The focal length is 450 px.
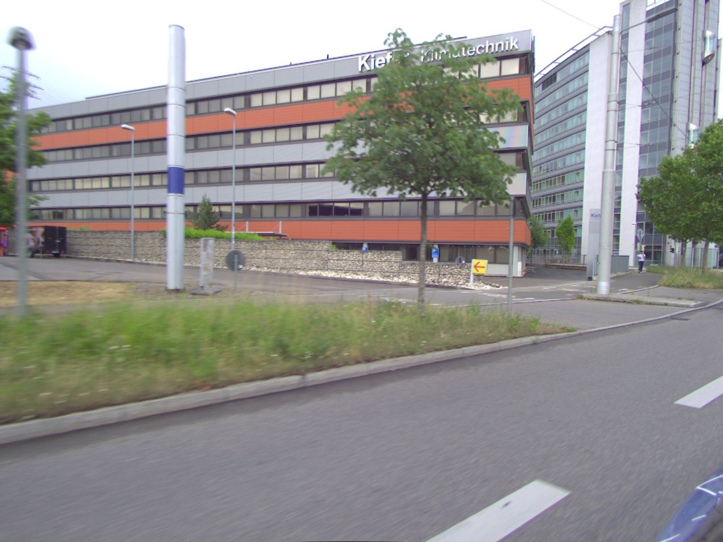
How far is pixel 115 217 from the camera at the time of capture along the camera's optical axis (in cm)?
5837

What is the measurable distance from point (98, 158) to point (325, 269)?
4925 centimetres

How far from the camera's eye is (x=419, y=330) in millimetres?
8087

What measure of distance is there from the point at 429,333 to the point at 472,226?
1347 inches

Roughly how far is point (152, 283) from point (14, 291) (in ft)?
12.9

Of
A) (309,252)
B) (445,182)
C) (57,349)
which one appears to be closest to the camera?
(57,349)

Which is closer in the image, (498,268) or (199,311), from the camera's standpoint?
(199,311)

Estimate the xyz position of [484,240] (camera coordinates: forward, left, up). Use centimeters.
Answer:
(4037, -1096, 260)

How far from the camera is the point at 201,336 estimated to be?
582 centimetres

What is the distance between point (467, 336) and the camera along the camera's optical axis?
8.08 m

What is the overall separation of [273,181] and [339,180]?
4180cm

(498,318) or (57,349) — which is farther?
(498,318)

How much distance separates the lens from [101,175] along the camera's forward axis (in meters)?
58.3

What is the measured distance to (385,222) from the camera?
43.7 m

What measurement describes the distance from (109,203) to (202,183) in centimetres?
1536

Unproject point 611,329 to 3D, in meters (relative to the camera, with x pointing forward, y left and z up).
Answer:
(11.00, -6.03, -1.36)

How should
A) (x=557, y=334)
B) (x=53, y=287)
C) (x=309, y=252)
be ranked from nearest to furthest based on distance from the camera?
(x=557, y=334) < (x=53, y=287) < (x=309, y=252)

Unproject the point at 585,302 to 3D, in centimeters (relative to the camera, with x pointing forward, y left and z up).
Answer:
(1587, -781, -107)

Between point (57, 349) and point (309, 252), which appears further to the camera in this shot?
point (309, 252)

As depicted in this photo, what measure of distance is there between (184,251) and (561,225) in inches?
3091

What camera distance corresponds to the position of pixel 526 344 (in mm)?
8815

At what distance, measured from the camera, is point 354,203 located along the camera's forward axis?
50.5m

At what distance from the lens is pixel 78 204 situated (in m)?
59.9
